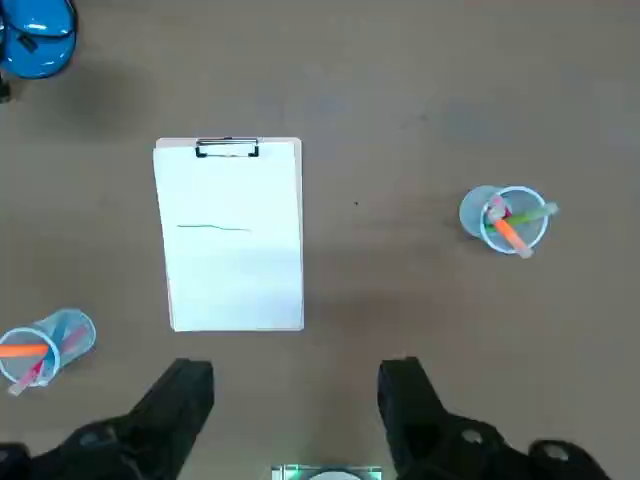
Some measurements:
Q1. Estimate depth: the metal clip at x=227, y=149. A rough figure will do. Tell me briefly.
A1. 58cm, roughly.

Q2. Give me the depth of the point at x=585, y=151. A rough figure will do. Answer in a sentence.
A2. Its depth is about 58cm.

Q3. i need the depth for the point at x=577, y=308
A rough figure will do. Tell me briefly.
A3. About 63cm from the camera.

Q4. Say whether the point at x=343, y=175 is located less than 39cm from the camera that shot this. (yes/no)
A4. No

Q5. Are the camera and the point at x=453, y=345 separated by more than 50cm? (yes/no)
A5. Yes

